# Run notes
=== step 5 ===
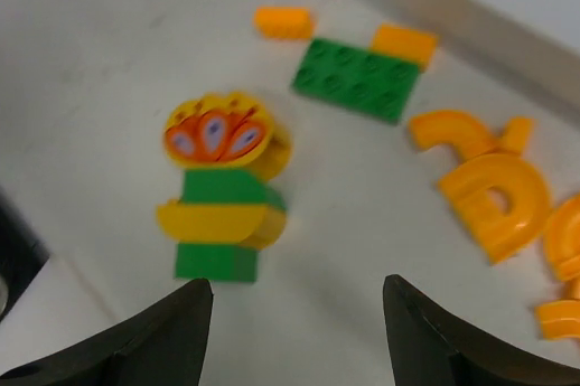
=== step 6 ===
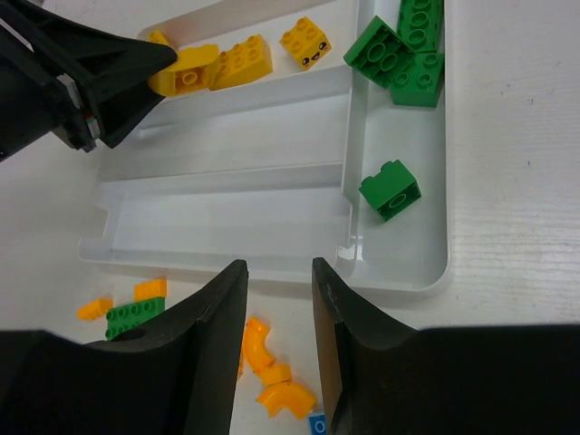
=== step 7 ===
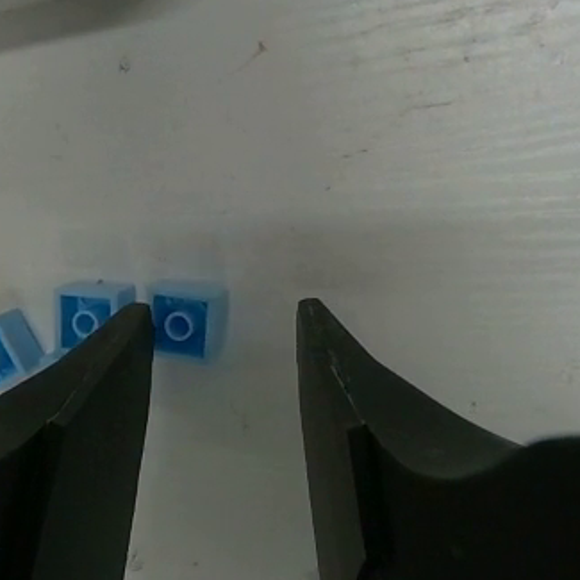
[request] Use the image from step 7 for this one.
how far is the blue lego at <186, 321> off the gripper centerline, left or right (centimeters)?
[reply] Left by 0.9 centimeters.
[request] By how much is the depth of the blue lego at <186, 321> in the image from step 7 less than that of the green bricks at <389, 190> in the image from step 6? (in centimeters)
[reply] 6.3 centimeters.
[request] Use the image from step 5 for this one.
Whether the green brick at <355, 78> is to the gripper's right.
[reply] Yes.
